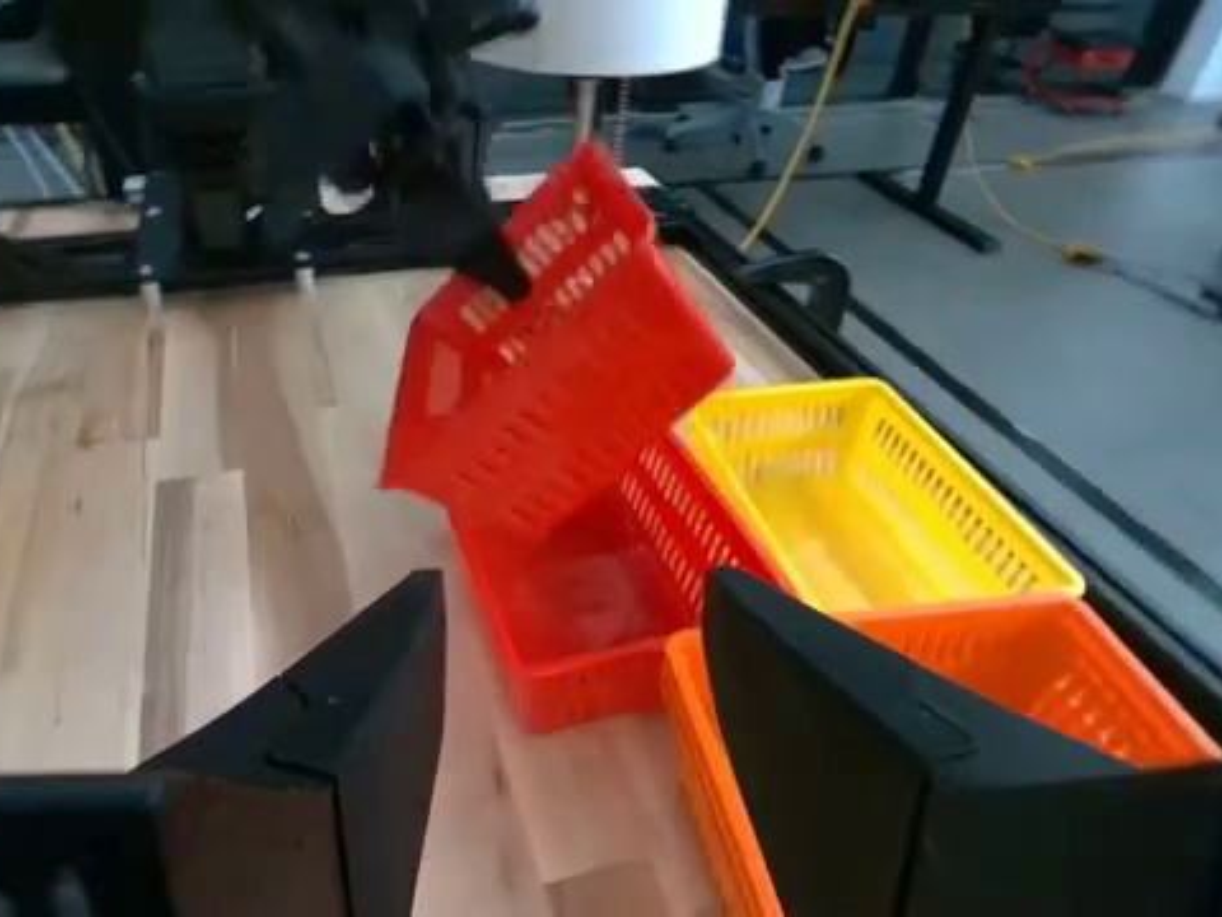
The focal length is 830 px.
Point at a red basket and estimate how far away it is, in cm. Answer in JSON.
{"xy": [551, 380], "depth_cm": 31.5}
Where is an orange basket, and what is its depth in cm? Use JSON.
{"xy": [1032, 650], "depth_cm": 30.2}
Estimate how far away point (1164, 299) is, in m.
2.784
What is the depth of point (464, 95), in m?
0.293
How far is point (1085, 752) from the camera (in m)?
0.063
